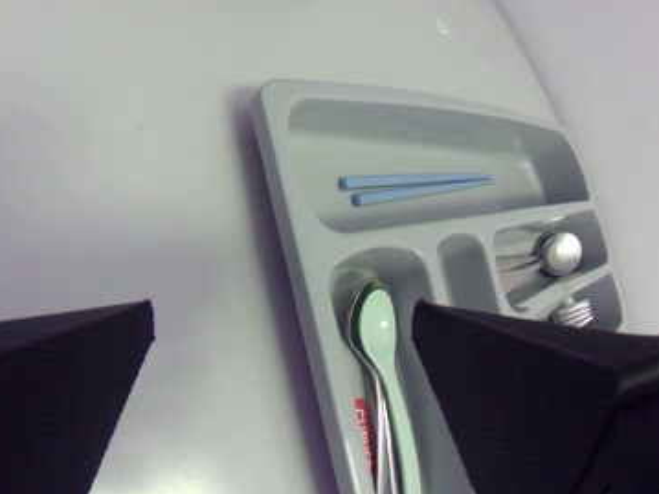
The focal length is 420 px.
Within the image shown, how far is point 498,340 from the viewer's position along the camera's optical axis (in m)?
0.073

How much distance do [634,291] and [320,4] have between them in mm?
590

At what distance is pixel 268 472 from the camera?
0.559 feet

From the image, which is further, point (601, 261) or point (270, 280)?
point (601, 261)

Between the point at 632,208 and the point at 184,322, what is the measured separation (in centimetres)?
62.4

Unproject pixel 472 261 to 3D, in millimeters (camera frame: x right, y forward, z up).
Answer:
(85, 238, -10)

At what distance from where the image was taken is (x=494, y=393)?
0.073m

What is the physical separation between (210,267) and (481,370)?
0.136m

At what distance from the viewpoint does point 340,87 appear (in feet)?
0.709

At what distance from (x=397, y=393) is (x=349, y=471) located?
59 millimetres

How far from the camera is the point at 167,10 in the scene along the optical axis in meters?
0.207

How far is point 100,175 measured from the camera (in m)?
0.162

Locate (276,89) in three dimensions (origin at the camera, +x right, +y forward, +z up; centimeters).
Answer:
(-2.5, 19.3, 7.7)

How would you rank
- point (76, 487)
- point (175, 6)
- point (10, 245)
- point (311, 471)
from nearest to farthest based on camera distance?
point (76, 487)
point (10, 245)
point (311, 471)
point (175, 6)

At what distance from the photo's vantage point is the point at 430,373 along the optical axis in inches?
3.84

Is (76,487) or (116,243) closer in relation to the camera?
(76,487)

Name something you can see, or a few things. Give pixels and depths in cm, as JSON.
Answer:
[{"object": "organizer", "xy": [290, 217], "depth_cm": 17.6}]

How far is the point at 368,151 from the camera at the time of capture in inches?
10.39
